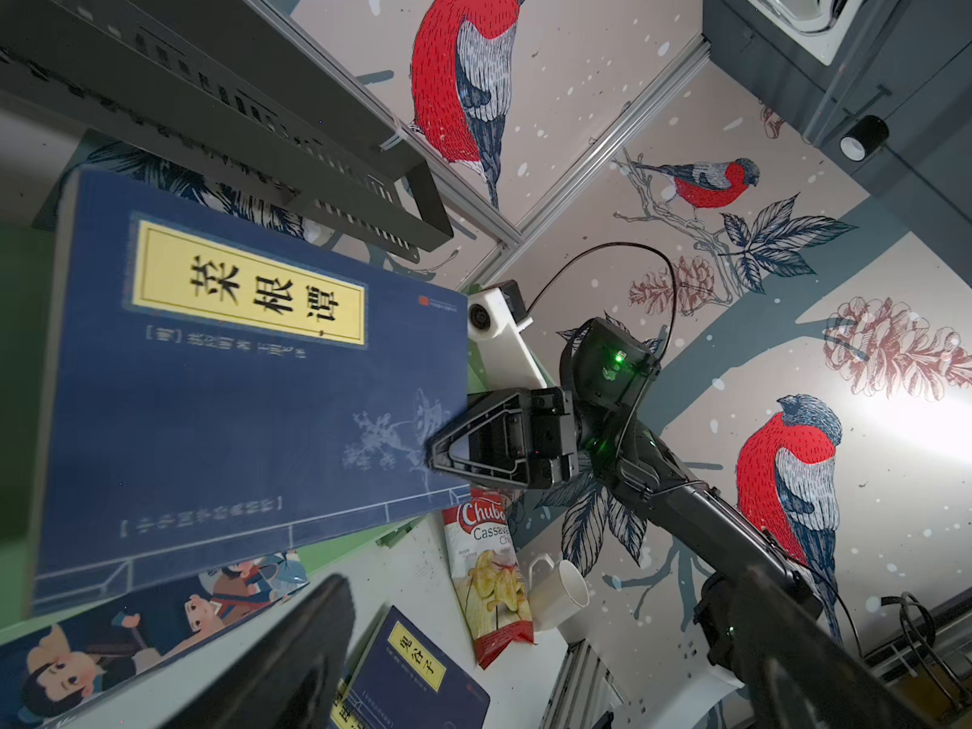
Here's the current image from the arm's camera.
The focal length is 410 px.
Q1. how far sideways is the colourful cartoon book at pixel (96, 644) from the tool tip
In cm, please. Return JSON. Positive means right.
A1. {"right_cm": -24.9}

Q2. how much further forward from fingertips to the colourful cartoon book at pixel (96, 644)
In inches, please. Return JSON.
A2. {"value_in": 3.2}

